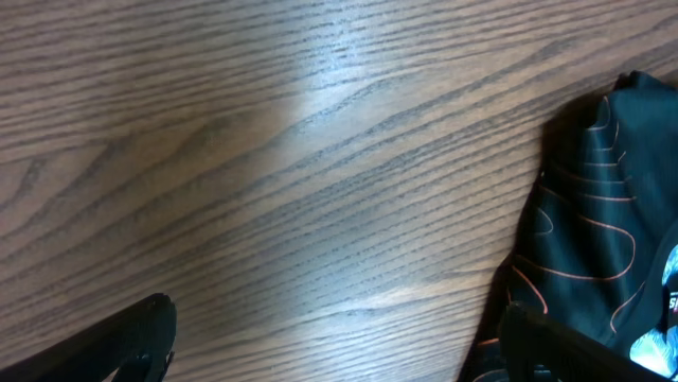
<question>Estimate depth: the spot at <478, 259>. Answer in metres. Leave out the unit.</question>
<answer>0.212</answer>
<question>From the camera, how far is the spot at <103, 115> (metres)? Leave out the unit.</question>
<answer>0.155</answer>
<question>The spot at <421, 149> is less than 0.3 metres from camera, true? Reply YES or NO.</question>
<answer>YES.</answer>
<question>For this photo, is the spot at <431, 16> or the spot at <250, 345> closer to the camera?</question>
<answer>spot at <431, 16></answer>
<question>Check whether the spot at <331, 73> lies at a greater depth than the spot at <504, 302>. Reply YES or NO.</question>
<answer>NO.</answer>
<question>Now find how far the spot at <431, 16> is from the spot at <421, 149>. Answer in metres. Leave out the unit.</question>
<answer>0.065</answer>
